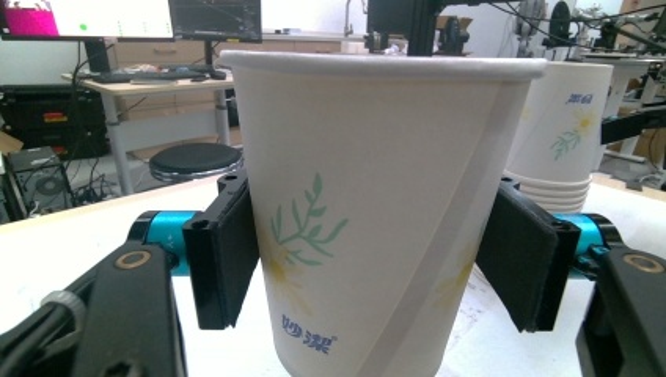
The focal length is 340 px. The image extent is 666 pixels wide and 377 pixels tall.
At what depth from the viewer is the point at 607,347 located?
0.209ft

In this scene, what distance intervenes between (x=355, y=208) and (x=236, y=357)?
197mm

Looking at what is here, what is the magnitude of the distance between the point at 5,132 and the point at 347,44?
2.276 meters

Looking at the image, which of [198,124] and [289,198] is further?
[198,124]

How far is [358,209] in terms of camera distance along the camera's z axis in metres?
0.066

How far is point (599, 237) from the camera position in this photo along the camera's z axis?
77mm

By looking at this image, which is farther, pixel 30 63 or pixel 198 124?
pixel 30 63

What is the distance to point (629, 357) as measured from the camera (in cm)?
5.3

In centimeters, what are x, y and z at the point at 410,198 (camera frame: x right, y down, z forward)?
(1.5, 0.2, 6.5)

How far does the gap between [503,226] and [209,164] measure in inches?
45.51

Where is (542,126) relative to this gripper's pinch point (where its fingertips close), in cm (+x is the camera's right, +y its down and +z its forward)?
(13.8, -5.1, 12.4)

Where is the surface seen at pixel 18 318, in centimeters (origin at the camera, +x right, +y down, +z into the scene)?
(-22.5, 9.3, 24.2)

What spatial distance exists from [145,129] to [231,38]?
65.4 centimetres

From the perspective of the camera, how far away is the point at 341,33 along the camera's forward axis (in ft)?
11.120

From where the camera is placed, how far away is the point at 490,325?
0.249m

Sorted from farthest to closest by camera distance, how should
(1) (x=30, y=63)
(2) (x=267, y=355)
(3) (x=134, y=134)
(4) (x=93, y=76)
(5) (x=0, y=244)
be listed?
(1) (x=30, y=63) → (3) (x=134, y=134) → (4) (x=93, y=76) → (5) (x=0, y=244) → (2) (x=267, y=355)

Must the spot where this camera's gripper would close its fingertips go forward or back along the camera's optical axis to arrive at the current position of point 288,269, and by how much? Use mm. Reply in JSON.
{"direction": "back", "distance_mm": 34}

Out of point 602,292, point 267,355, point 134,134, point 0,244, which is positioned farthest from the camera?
point 134,134

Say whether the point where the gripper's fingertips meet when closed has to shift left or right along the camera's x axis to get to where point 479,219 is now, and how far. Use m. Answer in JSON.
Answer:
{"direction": "right", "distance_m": 0.023}

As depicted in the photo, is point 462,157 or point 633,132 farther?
point 633,132

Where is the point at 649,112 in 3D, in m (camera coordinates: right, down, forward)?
(0.311, -0.075, 0.333)

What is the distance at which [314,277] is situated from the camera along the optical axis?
7.6 centimetres

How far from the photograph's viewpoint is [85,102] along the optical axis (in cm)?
217.3

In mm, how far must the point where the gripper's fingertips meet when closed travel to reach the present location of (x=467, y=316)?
194

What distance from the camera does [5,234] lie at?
33.9cm

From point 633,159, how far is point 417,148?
3627mm

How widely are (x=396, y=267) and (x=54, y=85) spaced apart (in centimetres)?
282.4
